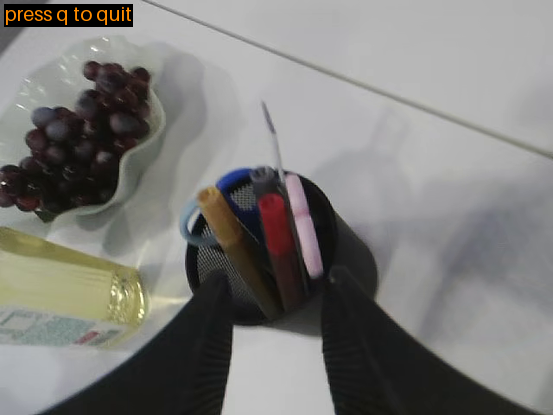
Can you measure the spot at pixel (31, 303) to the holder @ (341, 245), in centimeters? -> 19
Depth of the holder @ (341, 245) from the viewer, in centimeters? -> 20
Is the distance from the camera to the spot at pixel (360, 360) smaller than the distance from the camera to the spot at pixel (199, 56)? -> yes
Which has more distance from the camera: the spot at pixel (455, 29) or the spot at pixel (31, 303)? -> spot at pixel (455, 29)
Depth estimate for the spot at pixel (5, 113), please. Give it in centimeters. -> 45
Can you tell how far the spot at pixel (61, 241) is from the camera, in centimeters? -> 42
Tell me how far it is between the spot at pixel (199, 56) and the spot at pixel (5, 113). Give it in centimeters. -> 22
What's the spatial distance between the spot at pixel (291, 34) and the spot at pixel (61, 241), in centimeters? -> 30
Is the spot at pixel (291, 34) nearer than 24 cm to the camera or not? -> no
